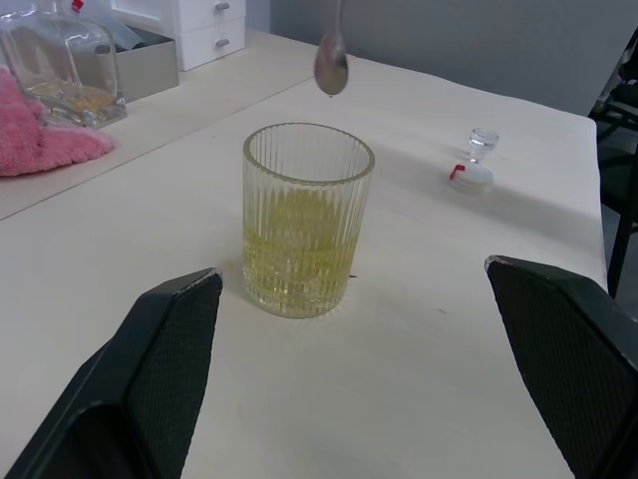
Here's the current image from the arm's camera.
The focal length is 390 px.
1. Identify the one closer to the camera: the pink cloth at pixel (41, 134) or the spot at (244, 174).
the spot at (244, 174)
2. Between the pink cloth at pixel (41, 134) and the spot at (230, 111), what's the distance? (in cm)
19.2 cm
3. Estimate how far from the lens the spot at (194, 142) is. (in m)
0.388 m
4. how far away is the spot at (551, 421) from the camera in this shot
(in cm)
7.4 cm
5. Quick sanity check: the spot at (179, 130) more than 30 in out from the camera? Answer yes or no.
no
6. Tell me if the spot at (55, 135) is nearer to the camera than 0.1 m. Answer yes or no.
no
